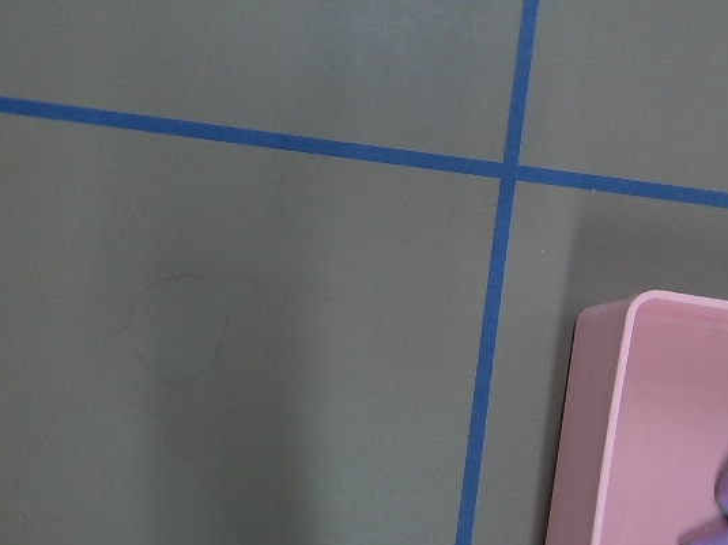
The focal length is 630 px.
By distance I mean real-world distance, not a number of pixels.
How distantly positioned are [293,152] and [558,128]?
0.173 metres

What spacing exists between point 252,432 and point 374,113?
0.219 metres

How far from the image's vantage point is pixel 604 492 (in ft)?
0.996

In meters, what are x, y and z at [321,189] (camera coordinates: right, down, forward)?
(-0.027, -0.053, 0.405)

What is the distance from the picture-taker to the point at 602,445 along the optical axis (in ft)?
1.014

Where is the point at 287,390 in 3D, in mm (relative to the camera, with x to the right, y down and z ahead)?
(-48, 76, 403)

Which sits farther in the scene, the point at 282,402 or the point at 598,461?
the point at 282,402

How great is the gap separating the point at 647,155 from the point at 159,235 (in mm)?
319

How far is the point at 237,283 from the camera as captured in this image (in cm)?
40.4

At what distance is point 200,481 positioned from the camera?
1.321ft

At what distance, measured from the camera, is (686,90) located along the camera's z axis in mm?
407

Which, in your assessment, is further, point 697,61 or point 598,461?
point 697,61

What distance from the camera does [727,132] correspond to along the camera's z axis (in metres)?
0.406

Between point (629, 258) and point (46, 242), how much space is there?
0.373 meters

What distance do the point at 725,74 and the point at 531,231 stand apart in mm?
168

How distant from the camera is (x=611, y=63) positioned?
1.336 ft

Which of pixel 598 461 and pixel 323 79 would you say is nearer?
pixel 598 461

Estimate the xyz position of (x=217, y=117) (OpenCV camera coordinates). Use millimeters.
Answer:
(-94, -99, 408)

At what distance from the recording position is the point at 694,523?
394mm

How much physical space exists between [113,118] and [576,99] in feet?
0.977

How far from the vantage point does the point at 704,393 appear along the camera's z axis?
1.306ft
